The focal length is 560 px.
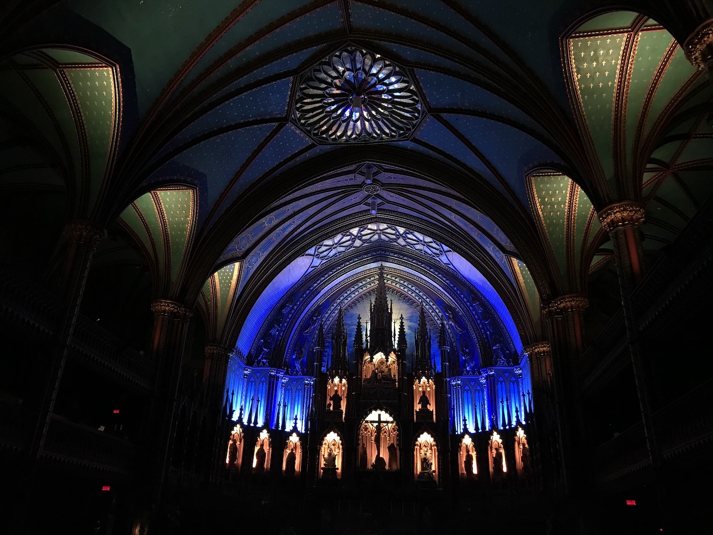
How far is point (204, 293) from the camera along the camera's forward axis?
23.3 m

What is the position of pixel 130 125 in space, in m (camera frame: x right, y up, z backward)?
(-5.68, 3.58, -14.21)

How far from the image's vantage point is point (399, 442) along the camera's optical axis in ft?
80.1

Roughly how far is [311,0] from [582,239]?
1041cm

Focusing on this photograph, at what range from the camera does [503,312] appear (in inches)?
976

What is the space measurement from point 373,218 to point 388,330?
5.50 metres

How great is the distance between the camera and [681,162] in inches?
637

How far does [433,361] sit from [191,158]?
50.8ft

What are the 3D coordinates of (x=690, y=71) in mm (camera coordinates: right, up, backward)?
(7354, 4318, -12422)

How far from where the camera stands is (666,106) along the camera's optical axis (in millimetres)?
12789

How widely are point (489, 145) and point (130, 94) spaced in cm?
1035

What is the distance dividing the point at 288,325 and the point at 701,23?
70.7 ft

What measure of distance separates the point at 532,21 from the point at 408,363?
1821 cm

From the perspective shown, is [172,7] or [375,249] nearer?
[172,7]

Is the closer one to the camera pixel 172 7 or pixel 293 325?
pixel 172 7

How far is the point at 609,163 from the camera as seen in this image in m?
13.3

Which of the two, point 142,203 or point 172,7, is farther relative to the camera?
point 142,203

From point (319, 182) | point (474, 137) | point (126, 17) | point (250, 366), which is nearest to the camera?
point (126, 17)

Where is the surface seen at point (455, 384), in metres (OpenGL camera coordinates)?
(4.48, -5.32, -25.70)

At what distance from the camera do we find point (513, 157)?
56.1ft

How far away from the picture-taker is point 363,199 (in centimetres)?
2372

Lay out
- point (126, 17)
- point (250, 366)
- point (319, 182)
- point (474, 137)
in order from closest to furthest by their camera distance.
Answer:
point (126, 17) → point (474, 137) → point (319, 182) → point (250, 366)

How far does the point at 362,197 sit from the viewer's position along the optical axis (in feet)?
77.6
